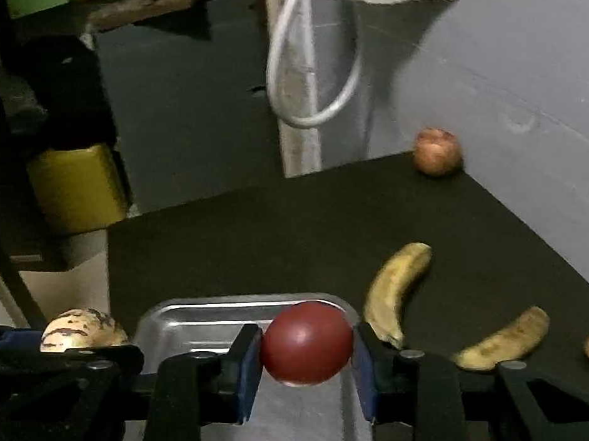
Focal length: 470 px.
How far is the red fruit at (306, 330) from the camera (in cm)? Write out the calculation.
Real size: about 2.6 cm
Endpoints: (306, 301), (306, 384)
Size in pixels = 384 - 301 = 83 px
Distance from the camera = focal length * real size / size in pixels = 470 * 2.6 / 83 = 14.7 cm
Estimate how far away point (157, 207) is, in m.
1.324
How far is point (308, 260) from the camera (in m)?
0.503
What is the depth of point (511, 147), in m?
0.522
